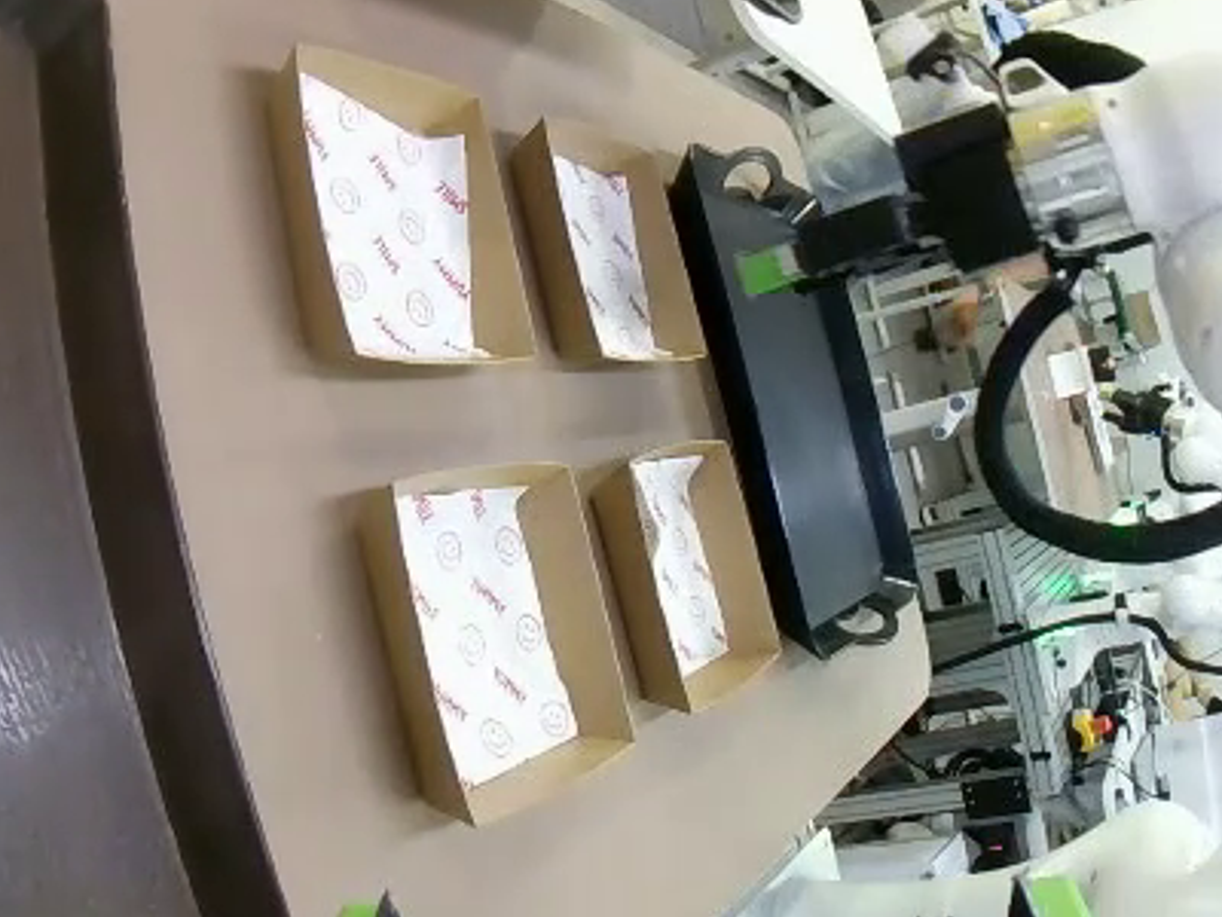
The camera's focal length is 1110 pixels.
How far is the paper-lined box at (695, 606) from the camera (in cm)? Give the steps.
Real size: about 15.2 cm
Edges: (653, 450), (720, 698)
Size in pixels = sqrt((720 - 653)^2 + (698 - 450)^2) = 257 px
Depth = focal length * real size / size in pixels = 1110 * 15.2 / 257 = 65.6 cm
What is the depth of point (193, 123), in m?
0.395
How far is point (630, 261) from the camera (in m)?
0.694
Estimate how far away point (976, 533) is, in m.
2.336
